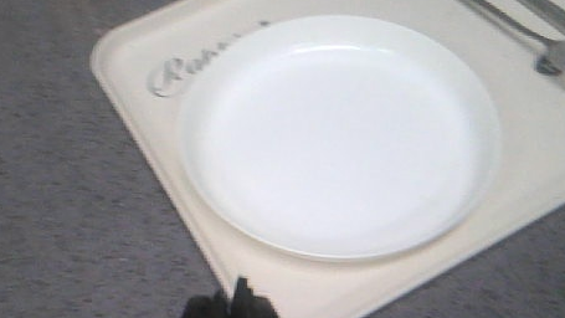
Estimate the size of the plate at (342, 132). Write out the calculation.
Physical size: about 18.6 cm
Edges: (178, 137), (498, 137)
Size in the image = 498 - 178 = 320 px
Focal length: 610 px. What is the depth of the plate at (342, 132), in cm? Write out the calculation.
Distance from the camera = focal length * physical size / size in the image = 610 * 18.6 / 320 = 35.5 cm
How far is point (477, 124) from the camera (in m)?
0.360
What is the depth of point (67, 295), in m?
0.340
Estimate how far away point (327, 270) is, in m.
0.330
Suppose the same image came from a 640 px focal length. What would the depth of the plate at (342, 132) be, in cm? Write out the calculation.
Distance from the camera = focal length * physical size / size in the image = 640 * 18.6 / 320 = 37.2 cm
